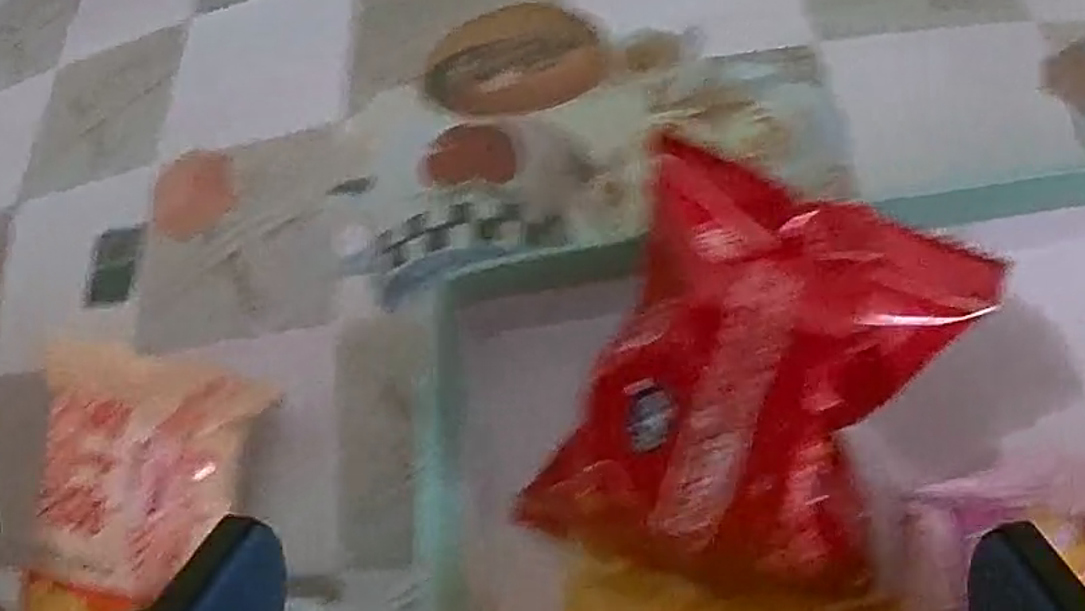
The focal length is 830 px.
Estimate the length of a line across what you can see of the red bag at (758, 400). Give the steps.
Real span ≈ 7.2 cm
Edges: (691, 575), (835, 202)
Span in pixels = sqrt((835 - 691)^2 + (575 - 202)^2) = 400 px
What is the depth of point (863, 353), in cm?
13.5
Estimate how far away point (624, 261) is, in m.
0.170
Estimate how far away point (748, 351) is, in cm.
13.2
